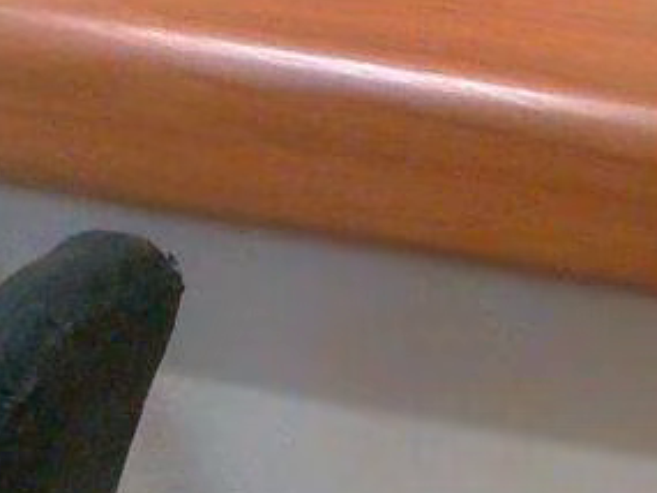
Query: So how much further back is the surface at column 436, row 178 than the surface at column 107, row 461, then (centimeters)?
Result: 3.7
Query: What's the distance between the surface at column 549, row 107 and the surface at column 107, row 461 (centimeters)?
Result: 6.9
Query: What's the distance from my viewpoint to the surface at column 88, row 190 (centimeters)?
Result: 14.3
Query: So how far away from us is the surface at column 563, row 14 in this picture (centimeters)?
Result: 13.1
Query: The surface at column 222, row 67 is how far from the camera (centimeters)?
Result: 12.8
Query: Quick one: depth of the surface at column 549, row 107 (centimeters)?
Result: 11.9
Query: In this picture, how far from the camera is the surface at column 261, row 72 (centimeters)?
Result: 12.7
